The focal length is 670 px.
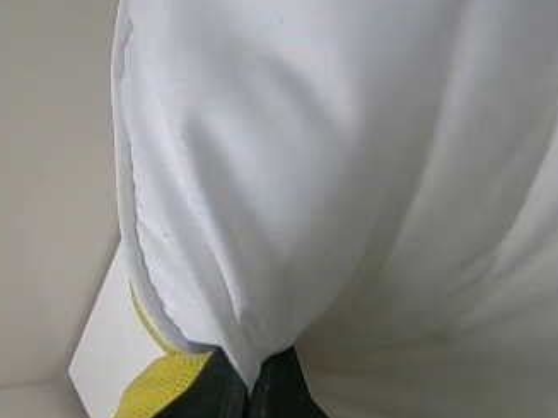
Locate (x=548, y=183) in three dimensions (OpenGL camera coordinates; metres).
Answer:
(0.092, 0.008, -0.230)

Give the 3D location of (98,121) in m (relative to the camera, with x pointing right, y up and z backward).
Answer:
(-0.150, 0.071, -0.565)

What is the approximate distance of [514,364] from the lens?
0.240 meters

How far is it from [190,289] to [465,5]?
133 mm

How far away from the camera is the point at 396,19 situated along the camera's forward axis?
20.6 cm

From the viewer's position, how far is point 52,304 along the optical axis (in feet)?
2.174

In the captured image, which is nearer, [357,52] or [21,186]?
[357,52]

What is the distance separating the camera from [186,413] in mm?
95

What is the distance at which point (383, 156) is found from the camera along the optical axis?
0.203 metres

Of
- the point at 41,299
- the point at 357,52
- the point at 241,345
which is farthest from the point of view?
the point at 41,299

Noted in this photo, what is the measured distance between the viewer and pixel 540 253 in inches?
9.18

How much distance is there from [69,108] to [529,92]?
1.337ft

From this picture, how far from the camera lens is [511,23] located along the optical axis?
218mm

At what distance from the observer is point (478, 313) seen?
0.791 feet

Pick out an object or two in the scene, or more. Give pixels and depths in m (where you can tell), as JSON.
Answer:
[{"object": "yellow band", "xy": [149, 400]}, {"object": "pillow", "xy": [418, 115], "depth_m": 0.212}]

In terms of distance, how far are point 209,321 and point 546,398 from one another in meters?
0.163

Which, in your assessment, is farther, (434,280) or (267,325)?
(434,280)

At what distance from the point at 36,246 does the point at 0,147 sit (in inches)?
4.43
